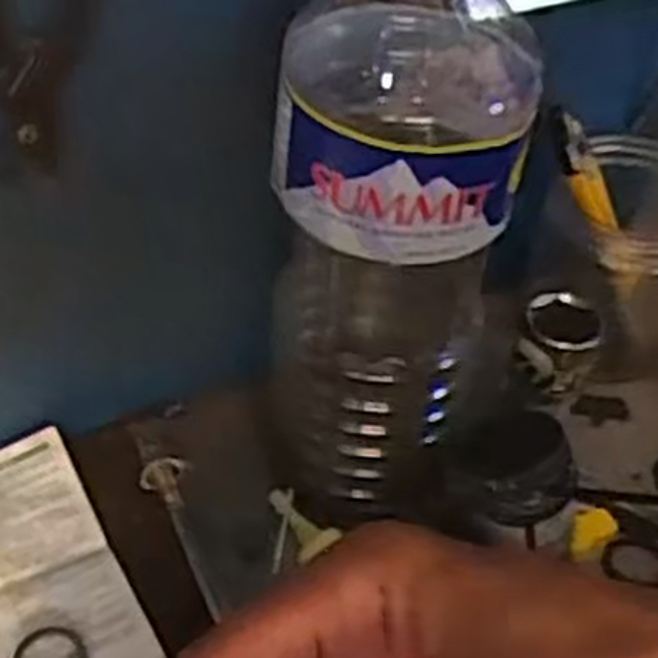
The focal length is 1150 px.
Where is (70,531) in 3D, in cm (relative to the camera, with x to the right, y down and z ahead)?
(-13.0, 10.2, 57.1)

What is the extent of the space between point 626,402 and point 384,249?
280 mm

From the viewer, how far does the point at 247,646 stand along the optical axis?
23.9 centimetres

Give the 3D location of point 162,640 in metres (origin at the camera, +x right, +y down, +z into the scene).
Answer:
(-0.079, 0.147, 0.538)

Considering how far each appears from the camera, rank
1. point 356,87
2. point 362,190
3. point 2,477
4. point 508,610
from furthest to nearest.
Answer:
point 2,477 > point 356,87 > point 362,190 > point 508,610

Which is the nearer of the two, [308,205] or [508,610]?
[508,610]

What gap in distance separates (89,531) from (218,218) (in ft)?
0.560

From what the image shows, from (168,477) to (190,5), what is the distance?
245 mm

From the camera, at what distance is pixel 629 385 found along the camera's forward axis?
69.3 centimetres

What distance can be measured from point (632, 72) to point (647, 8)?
0.050 meters

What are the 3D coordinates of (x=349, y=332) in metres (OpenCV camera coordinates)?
(0.011, 0.002, 0.635)

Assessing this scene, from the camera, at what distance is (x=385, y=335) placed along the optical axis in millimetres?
635

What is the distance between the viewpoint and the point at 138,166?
0.531 m

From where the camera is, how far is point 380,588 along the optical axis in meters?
0.243

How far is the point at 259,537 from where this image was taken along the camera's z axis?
0.598 meters

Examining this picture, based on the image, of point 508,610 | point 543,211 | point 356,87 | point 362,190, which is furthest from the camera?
point 543,211

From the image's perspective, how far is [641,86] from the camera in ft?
2.155

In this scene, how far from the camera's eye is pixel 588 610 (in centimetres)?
23.5

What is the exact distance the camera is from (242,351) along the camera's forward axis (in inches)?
25.25

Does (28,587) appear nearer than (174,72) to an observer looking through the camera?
No

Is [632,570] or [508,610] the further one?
[632,570]

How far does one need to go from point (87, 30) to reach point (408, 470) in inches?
10.39

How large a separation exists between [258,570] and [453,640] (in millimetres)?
365
